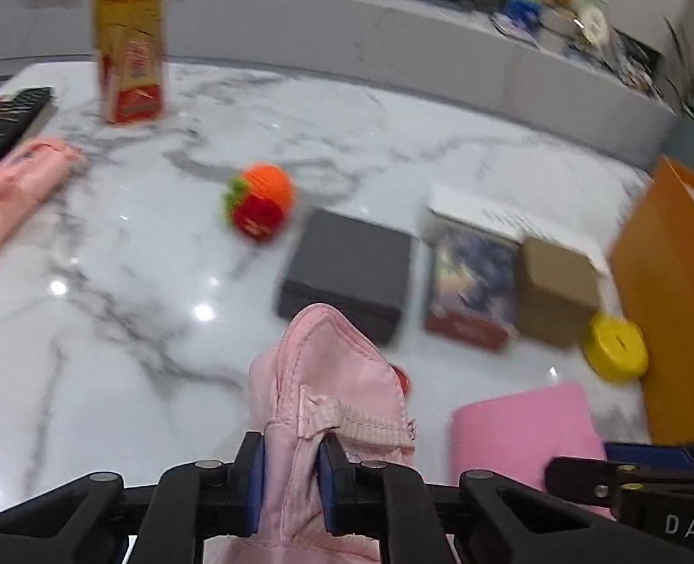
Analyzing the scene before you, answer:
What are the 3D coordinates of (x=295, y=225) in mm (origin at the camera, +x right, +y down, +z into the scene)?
(-35, -40, 333)

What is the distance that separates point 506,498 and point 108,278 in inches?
10.10

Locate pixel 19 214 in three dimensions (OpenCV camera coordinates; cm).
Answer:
(-22.7, -5.4, 27.9)

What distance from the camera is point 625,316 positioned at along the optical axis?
34.1 cm

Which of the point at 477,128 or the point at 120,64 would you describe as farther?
the point at 477,128

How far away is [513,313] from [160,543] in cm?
25.9

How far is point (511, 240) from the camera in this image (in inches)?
13.18

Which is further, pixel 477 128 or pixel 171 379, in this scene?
pixel 477 128

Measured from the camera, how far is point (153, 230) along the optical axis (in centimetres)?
30.3

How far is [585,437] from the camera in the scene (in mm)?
229

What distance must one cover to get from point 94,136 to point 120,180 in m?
0.08

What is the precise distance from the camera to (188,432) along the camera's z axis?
210mm

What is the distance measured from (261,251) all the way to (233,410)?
0.386 feet

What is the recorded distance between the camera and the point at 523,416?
23.7cm

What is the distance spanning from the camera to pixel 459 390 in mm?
260

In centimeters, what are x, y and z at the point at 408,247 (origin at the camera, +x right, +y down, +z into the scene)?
(3.8, -2.2, 30.1)

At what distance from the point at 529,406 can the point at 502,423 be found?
0.02 m

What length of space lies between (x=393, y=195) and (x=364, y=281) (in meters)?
0.14

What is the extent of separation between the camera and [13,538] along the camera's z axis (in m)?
0.05

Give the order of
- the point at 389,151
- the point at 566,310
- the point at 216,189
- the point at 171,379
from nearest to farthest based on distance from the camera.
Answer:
the point at 171,379, the point at 566,310, the point at 216,189, the point at 389,151

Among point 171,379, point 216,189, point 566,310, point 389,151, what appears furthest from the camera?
point 389,151

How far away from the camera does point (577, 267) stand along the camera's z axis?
0.979 ft
